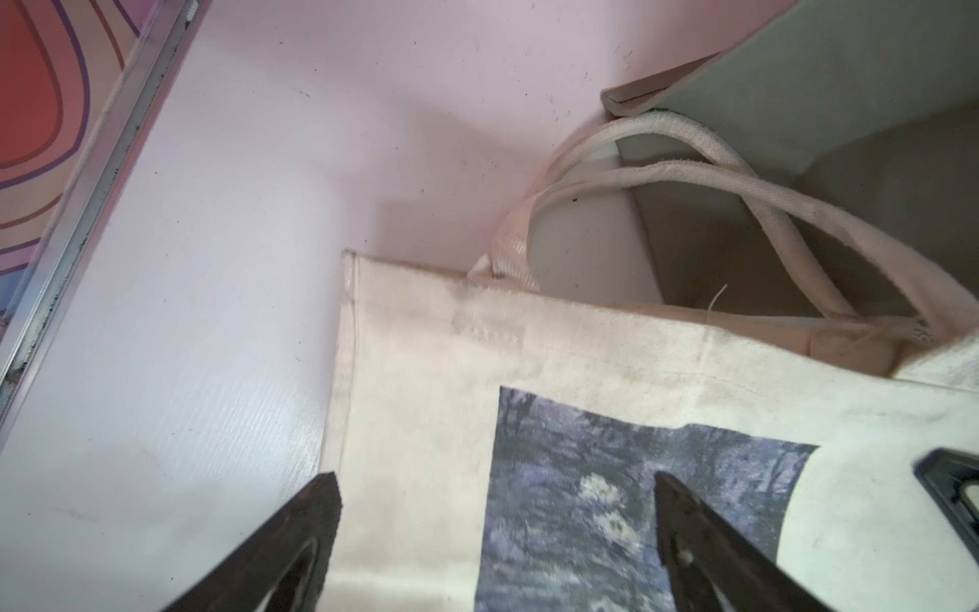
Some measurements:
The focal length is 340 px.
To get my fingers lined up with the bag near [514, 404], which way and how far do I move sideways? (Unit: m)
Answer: Right: 0.011 m.
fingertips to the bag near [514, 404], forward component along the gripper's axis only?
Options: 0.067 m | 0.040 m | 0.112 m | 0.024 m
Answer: 0.067 m
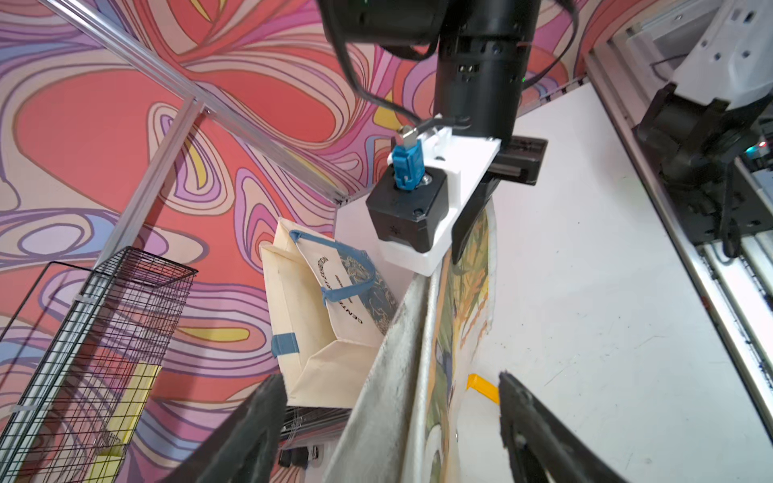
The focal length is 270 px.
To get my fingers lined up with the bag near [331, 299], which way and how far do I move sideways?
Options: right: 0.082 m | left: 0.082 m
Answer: left: 0.082 m
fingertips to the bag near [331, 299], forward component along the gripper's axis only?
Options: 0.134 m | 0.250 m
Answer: 0.250 m
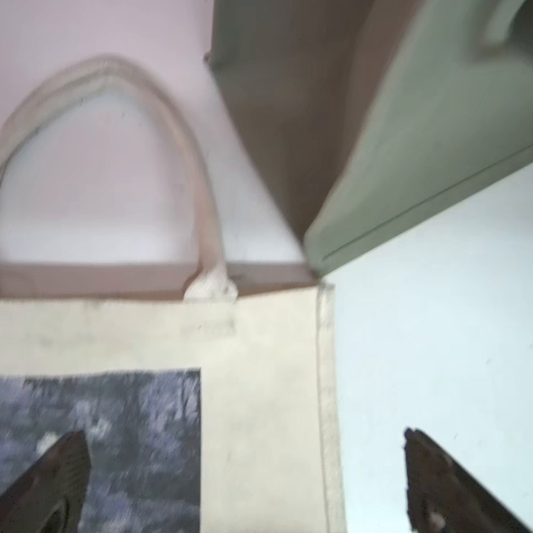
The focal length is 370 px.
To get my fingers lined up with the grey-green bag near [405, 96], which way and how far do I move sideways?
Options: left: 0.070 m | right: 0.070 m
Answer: right: 0.070 m
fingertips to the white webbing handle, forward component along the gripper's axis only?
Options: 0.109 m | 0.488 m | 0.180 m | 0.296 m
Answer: 0.296 m
